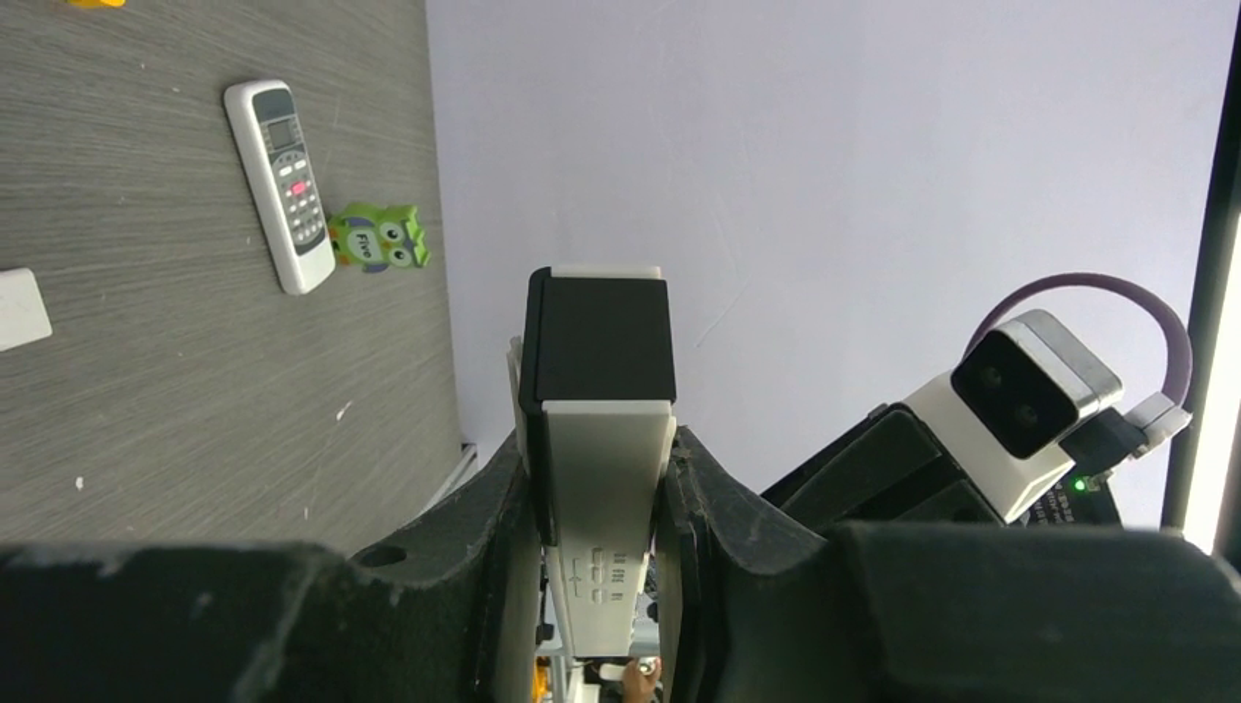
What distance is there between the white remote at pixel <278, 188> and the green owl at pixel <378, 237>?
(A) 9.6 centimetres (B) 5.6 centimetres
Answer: A
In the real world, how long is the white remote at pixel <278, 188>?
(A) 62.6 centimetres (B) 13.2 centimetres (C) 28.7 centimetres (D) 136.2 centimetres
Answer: B
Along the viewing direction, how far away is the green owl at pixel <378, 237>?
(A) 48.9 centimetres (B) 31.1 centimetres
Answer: A
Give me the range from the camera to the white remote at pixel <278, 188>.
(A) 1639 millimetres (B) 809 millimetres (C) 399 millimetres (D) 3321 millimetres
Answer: C
